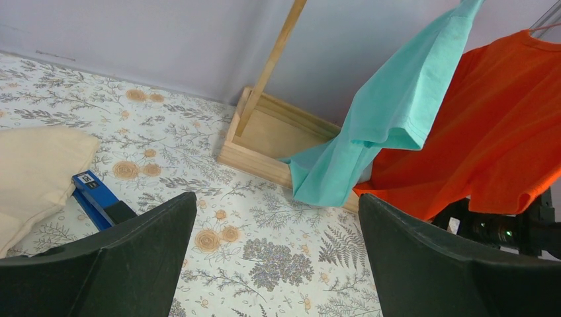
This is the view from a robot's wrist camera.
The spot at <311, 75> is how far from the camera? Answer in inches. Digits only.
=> 27.8
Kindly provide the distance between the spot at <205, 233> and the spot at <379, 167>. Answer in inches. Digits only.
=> 16.4
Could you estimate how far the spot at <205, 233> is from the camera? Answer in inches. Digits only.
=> 18.1
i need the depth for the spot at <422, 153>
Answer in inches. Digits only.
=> 22.3
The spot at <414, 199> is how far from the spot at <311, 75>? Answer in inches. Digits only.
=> 14.8
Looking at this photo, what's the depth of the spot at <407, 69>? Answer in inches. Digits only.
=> 14.0
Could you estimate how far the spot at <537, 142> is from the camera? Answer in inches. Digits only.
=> 15.6
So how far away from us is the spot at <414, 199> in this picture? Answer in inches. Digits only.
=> 22.4
